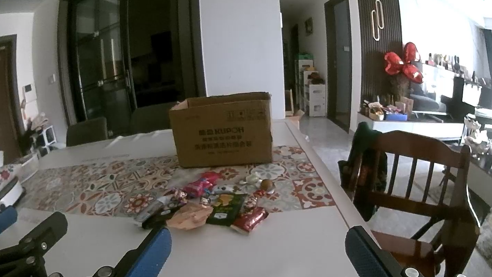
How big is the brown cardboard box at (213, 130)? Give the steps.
Actual size ≈ 22.3 cm
Opposite edges: (173, 133), (270, 127)
Apparent size = sqrt((270 - 173)^2 + (133 - 127)^2) = 97 px
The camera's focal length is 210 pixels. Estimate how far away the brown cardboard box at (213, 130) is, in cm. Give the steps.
Distance from the camera = focal length * actual size / apparent size = 210 * 22.3 / 97 = 48.3 cm
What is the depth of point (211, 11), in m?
1.24
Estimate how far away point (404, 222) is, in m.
1.25
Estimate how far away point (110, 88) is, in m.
1.52
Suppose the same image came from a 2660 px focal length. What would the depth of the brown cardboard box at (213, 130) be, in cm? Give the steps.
Distance from the camera = focal length * actual size / apparent size = 2660 * 22.3 / 97 = 611.5 cm
